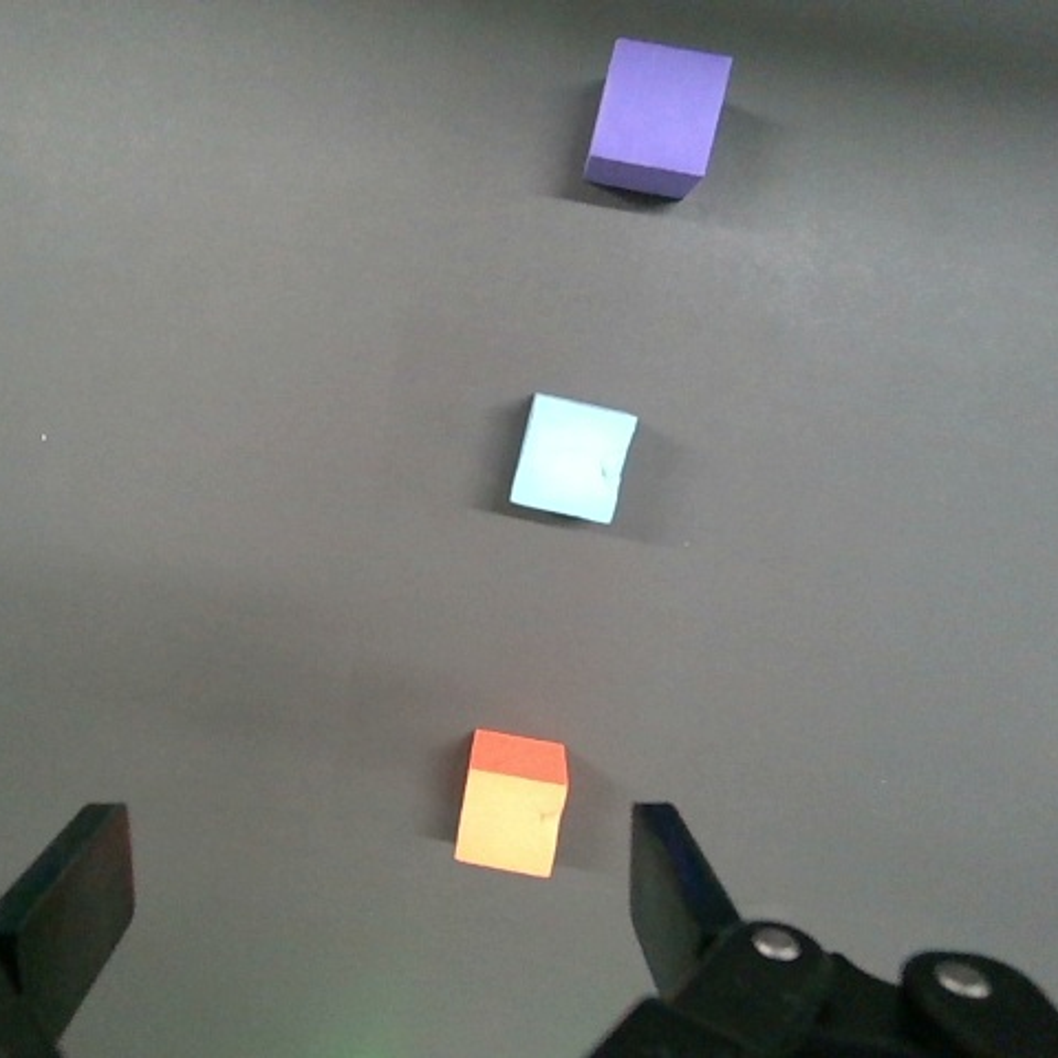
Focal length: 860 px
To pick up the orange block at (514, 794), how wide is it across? About 0.06 m, judging by the image.
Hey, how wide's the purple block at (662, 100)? About 0.06 m.
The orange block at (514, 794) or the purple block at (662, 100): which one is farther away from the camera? My answer is the orange block.
